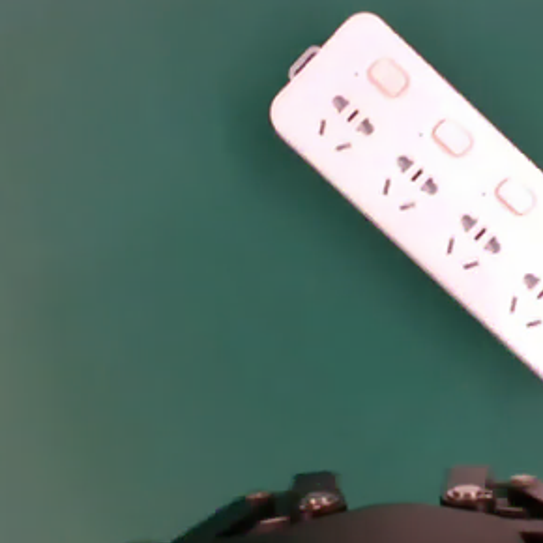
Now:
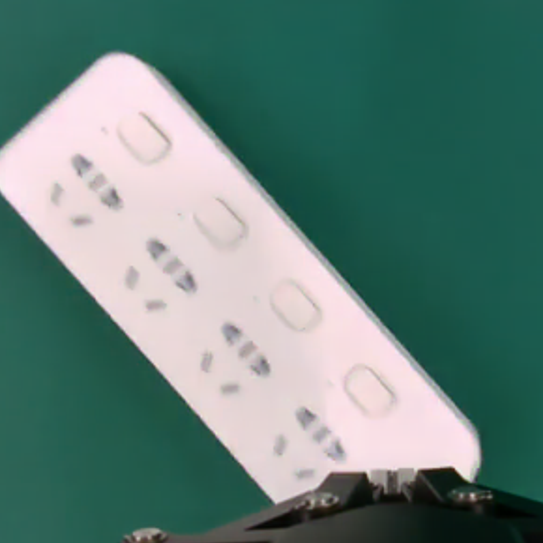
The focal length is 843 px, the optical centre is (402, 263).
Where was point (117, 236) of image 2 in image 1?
[372, 156]
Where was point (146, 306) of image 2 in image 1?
[400, 207]
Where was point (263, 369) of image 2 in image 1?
[494, 248]
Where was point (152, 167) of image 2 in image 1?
[397, 99]
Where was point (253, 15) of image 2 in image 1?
out of view
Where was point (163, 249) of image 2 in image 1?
[410, 163]
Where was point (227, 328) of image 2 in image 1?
[464, 219]
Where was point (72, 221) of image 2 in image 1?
[335, 148]
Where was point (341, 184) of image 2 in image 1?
[525, 106]
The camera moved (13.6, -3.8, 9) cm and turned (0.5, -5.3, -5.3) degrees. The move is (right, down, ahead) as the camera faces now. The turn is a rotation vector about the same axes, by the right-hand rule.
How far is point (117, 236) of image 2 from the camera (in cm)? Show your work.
In image 1: (372, 156)
Lens distortion: small
Without the rotation = (372, 156) rotated by (-0.5, 5.3, 5.3) degrees = (460, 165)
Parallax in x = 460 - 117 = 343 px
Pixels from centre = 460 - 402 = 58 px
Depth = (focal length · move right - pixels from centre · move ahead) / parallax = (843 · 13.6 - 58 · 9) / 343 = (11464.8 - 522) / 343 = 10942.8 / 343 = 31.9 cm
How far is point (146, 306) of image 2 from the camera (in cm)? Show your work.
In image 1: (400, 207)
Lens distortion: small
Without the rotation = (400, 207) rotated by (-0.5, 5.3, 5.3) degrees = (483, 218)
Parallax in x = 483 - 146 = 337 px
Pixels from centre = 483 - 402 = 81 px
Depth = (focal length · move right - pixels from centre · move ahead) / parallax = (843 · 13.6 - 81 · 9) / 337 = (11464.8 - 729) / 337 = 10735.8 / 337 = 31.9 cm
